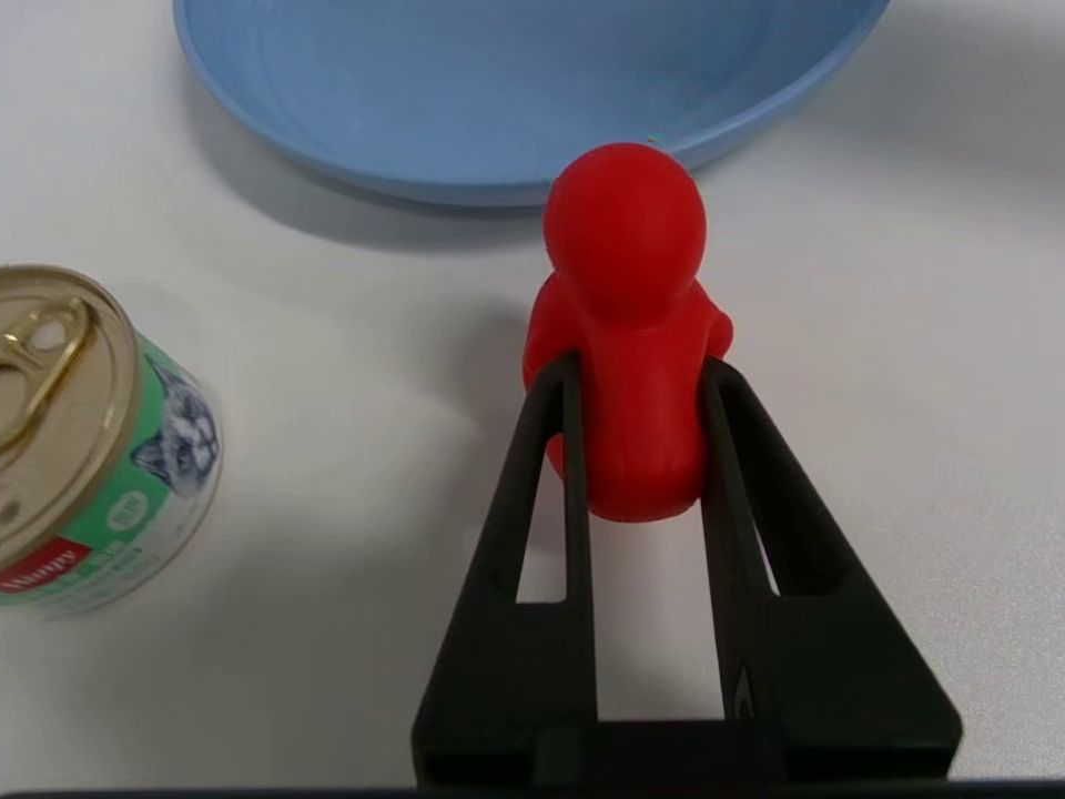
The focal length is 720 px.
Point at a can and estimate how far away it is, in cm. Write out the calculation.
Pixel: (47, 436)
Edge pixels: (44, 266), (44, 614)
Apparent size = 614 − 266 = 348 px
Real size ≈ 6.8 cm
Depth = focal length × real size / apparent size = 720 × 6.8 / 348 = 14.1 cm
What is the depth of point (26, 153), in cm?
21.1
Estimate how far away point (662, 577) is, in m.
0.141
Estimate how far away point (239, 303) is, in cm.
18.0
